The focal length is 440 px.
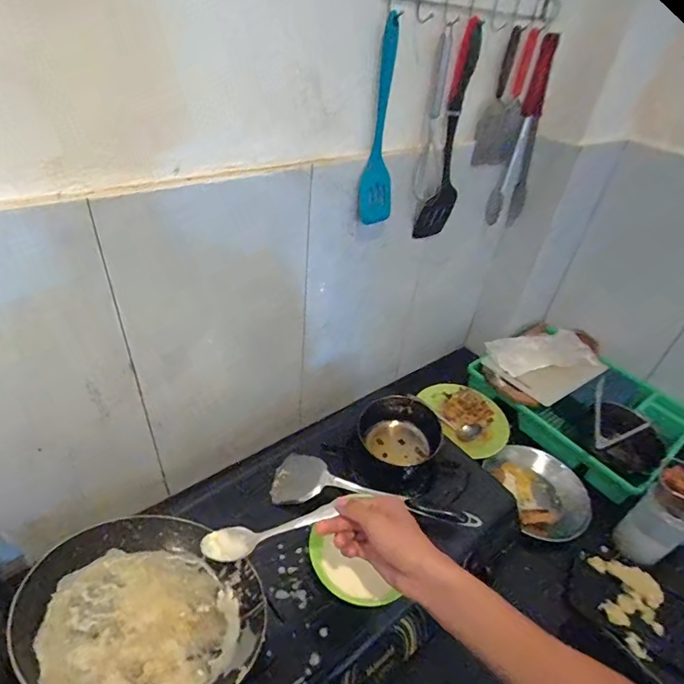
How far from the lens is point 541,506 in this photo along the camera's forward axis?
90.2cm

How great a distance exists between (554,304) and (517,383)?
0.276m

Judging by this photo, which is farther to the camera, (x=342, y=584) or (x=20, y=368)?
(x=342, y=584)

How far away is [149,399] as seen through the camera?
682 mm

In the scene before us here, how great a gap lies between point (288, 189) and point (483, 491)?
0.634m

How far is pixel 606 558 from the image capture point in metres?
0.817

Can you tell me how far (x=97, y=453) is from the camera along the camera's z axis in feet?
2.205

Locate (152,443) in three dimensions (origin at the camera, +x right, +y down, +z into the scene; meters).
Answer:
(-0.319, 0.171, 0.736)

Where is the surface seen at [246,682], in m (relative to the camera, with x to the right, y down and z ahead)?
(-0.118, 0.418, 0.539)

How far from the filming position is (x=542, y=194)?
38.75 inches

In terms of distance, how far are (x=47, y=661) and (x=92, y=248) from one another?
426 millimetres

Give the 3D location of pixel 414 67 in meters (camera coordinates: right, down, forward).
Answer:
(0.112, -0.423, 0.677)

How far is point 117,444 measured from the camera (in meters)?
0.691

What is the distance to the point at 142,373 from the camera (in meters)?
0.649

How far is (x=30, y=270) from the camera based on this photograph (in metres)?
0.485

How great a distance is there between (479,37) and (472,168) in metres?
0.231

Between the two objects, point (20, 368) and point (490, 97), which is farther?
point (490, 97)

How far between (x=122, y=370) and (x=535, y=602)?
79.5 cm

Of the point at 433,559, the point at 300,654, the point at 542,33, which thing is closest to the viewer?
the point at 433,559

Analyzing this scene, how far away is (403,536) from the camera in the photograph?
45.5 centimetres

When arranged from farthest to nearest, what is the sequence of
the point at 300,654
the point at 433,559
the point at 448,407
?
the point at 448,407, the point at 300,654, the point at 433,559

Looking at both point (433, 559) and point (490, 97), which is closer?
point (433, 559)

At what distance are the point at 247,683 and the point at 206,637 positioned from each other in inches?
3.88
